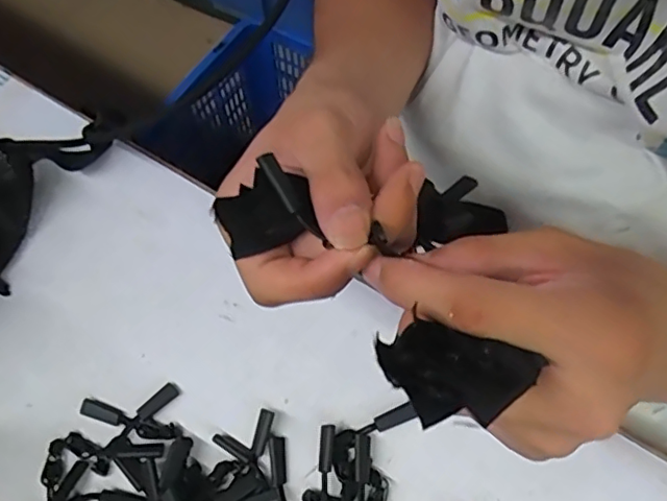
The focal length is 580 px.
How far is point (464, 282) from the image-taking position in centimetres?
18.3

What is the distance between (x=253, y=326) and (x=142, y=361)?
0.224ft

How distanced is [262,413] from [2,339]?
16.6 centimetres

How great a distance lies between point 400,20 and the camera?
375 mm

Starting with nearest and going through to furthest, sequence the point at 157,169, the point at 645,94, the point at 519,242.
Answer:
the point at 519,242 → the point at 645,94 → the point at 157,169

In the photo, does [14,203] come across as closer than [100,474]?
No

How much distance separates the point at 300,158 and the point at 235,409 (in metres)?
0.16

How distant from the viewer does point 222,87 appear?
1.15m

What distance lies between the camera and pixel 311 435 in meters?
0.32

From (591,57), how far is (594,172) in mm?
61

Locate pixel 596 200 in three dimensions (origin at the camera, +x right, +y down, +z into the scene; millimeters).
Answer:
(145, -27, 326)

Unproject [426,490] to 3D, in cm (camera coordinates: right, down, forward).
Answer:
(4.8, 12.5, 30.5)

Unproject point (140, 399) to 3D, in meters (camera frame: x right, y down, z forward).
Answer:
(-0.109, 0.084, 0.323)

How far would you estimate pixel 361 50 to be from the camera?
0.31 metres

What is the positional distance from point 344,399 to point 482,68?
212 millimetres

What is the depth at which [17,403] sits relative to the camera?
32.7cm

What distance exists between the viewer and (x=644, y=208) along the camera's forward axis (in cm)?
31.9

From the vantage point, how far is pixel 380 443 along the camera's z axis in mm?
314

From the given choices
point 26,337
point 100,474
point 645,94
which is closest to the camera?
point 645,94

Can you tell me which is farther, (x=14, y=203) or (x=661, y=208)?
(x=14, y=203)

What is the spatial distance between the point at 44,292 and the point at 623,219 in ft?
1.13

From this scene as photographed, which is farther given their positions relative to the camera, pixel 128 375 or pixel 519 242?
pixel 128 375

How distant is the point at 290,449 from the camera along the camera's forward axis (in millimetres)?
313
